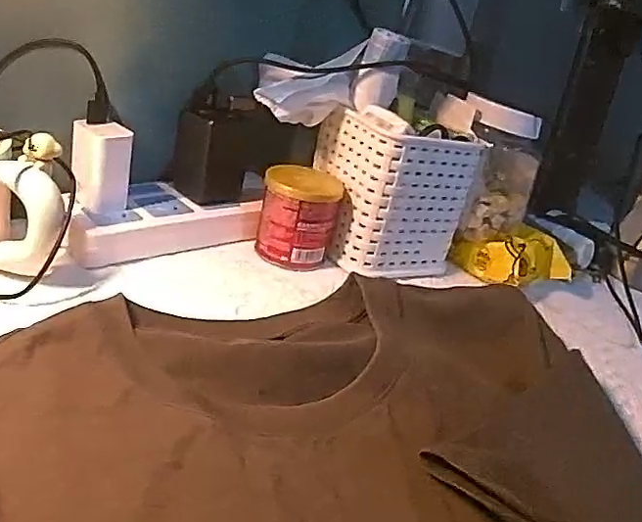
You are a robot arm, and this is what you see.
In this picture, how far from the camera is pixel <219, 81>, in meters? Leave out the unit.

0.421

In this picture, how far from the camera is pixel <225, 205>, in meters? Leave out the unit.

0.443

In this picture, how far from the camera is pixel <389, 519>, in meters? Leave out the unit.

0.244

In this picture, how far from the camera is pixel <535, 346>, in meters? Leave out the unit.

0.363

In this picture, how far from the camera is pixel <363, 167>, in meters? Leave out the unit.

0.424

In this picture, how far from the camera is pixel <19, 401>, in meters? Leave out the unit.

0.244

